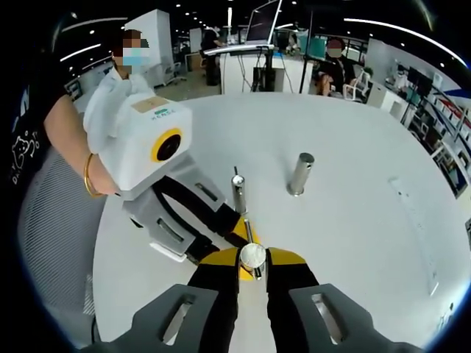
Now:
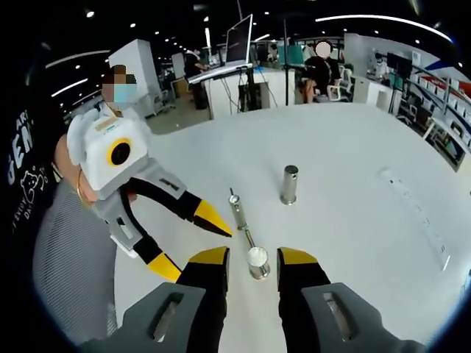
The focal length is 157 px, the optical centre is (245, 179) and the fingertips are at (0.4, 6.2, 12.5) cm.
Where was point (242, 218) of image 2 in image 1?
[243, 202]
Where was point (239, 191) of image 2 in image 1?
[245, 172]
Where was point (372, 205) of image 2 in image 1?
[377, 213]
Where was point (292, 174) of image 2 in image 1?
[307, 163]
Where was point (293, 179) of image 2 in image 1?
[307, 168]
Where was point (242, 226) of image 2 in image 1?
[241, 211]
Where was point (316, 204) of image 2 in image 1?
[324, 200]
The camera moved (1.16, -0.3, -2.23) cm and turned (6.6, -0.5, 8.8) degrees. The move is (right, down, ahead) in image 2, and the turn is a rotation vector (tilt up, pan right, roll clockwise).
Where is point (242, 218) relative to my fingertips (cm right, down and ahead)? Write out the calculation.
Same point in image 1: (243, 202)
Lens distortion: small
Without the rotation = (243, 202) rotated by (-6.6, 0.5, -8.8) degrees = (249, 221)
Parallax in x = 249 - 242 = 7 px, too small to triangulate
Depth by eye ≈ 20.0 cm
Right of the camera = (x - centre x) * depth / focal length = (242 - 245) * 20.0 / 157 = -0.4 cm
Down from the camera = (y - centre y) * depth / focal length = (218 - 179) * 20.0 / 157 = 5.0 cm
From the fingertips = (right, down, depth) - fingertips = (-0.4, 5.0, 20.0) - (0.4, 6.2, 12.5) = (-0.8, -1.2, 7.5) cm
Between the fingers? no
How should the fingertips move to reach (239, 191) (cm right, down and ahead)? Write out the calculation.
Same point in image 1: (245, 172)
Lens distortion: small
Without the rotation = (245, 172) rotated by (-6.6, 0.5, -8.8) degrees = (247, 190)
Parallax in x = 247 - 239 = 8 px, too small to triangulate
Depth by eye ≈ 27.2 cm
Right of the camera = (x - centre x) * depth / focal length = (239 - 245) * 27.2 / 157 = -1.0 cm
Down from the camera = (y - centre y) * depth / focal length = (191 - 179) * 27.2 / 157 = 2.1 cm
From the fingertips = (right, down, depth) - fingertips = (-1.0, 2.1, 27.2) - (0.4, 6.2, 12.5) = (-1.4, -4.1, 14.7) cm
Between the fingers? no
